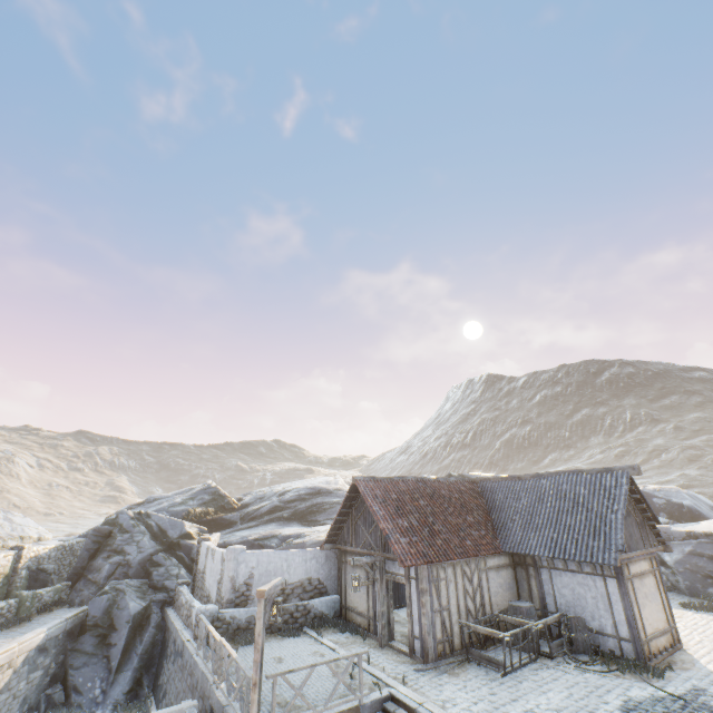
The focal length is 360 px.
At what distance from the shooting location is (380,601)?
1365 centimetres

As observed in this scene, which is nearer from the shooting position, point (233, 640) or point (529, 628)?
point (529, 628)

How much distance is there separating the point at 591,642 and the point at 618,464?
68.1m

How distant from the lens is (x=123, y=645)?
17.0 m

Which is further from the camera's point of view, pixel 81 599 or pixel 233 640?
pixel 81 599

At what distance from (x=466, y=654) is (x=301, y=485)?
954 inches

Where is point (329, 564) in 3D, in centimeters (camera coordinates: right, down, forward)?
(-130, 993, 1703)

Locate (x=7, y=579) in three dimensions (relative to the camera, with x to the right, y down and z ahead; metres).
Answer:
(-17.10, 10.94, 17.45)

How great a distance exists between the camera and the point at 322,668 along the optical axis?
38.1 ft

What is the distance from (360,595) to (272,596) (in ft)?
22.9

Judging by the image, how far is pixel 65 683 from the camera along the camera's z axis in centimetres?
1658

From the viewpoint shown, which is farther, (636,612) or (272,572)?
(272,572)

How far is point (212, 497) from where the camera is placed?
1201 inches

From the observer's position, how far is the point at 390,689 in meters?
10.3

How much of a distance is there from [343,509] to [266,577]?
447 centimetres

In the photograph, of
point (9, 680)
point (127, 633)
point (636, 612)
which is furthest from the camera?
point (127, 633)

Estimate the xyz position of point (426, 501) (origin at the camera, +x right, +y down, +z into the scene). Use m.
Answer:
(3.10, 6.48, 15.88)

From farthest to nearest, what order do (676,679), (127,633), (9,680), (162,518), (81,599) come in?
(162,518), (81,599), (127,633), (9,680), (676,679)

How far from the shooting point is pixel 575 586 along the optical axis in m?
13.2

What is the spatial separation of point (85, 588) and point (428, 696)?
67.1 feet

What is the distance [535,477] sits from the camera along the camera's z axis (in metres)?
16.7

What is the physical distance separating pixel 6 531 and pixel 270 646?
22834mm

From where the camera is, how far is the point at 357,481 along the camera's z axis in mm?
15352
